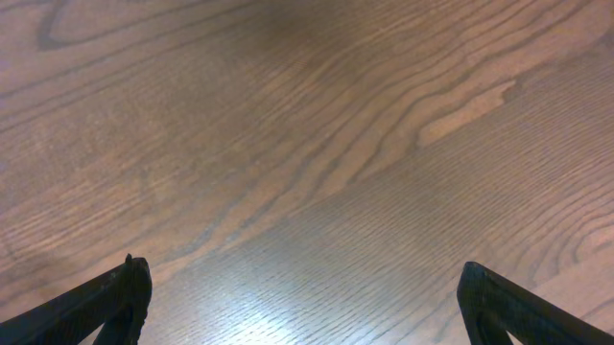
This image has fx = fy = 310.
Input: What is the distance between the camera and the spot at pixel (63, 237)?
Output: 292 millimeters from the camera.
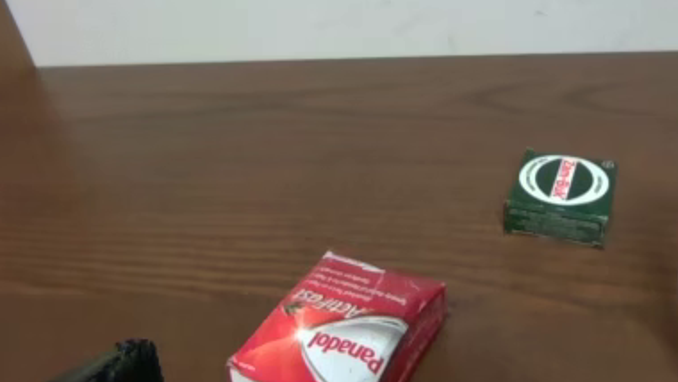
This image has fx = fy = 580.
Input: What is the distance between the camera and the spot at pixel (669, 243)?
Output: 328 millimeters from the camera.
